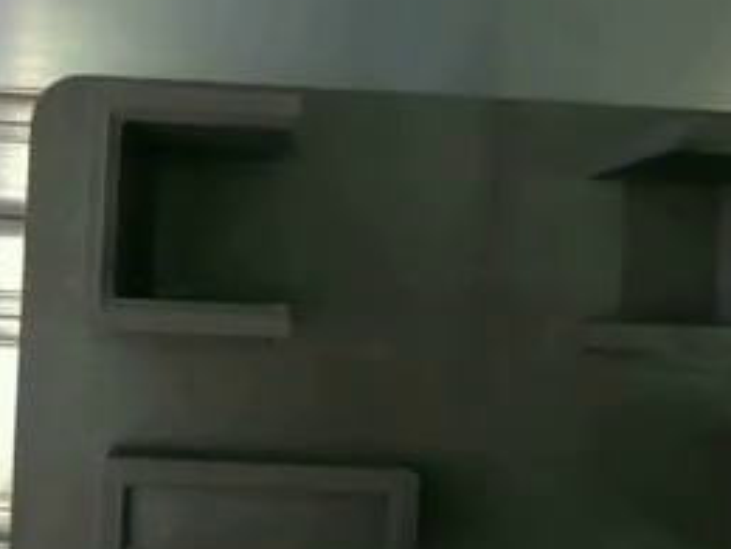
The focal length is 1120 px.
What distance is the grey fixture plate at <499, 358> from the camera at? Report lengths in millimetres. Answer in JSON.
=> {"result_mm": 219}
Please estimate how far the point at <305, 533> lies from the grey fixture plate at <499, 358>. Report lengths in millimetres. Answer in JSON.
=> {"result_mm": 51}
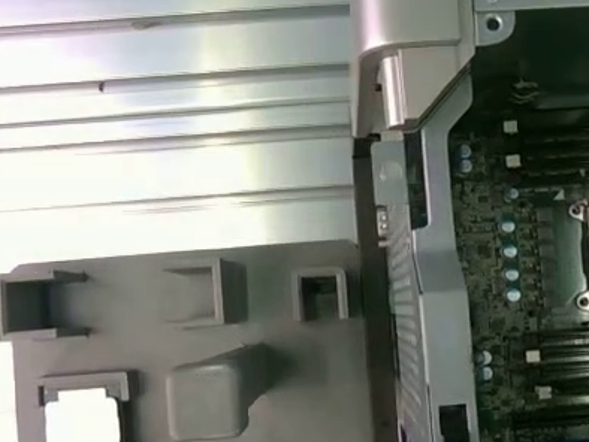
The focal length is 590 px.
What distance is the point at <56, 424> from the camera at? Report lengths in millimetres. Answer in JSON.
=> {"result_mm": 354}
Please estimate how far the point at <85, 432> lies from the cpu at <85, 430>. Report lengths in millimetres. Answer in JSON.
=> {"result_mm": 1}
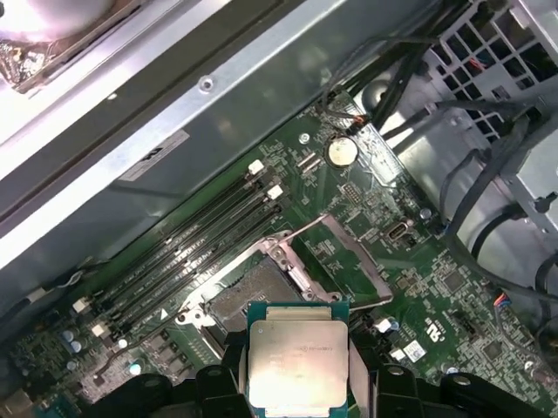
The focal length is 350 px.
What distance is the cpu at <298, 365> from the camera at? Report lengths in millimetres. Answer in JSON.
=> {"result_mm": 143}
Please estimate how far the cpu at <298, 365> lies from the point at <171, 166>. Report lengths in millimetres. Answer in JSON.
=> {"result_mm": 103}
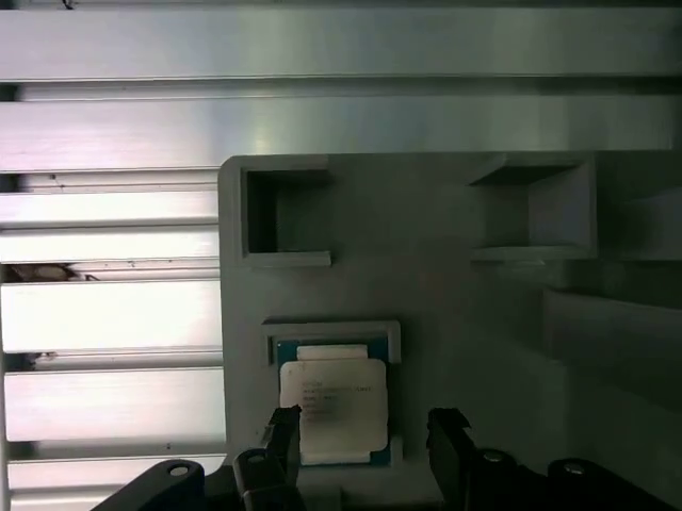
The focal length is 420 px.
What distance is the point at <436, 351> from the camera at? Report lengths in millimetres. Answer in JSON.
=> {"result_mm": 184}
Please estimate how far the point at <509, 178> lies from the cpu at <338, 410>. Report lengths in millimetres. Answer in JSON.
=> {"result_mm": 115}
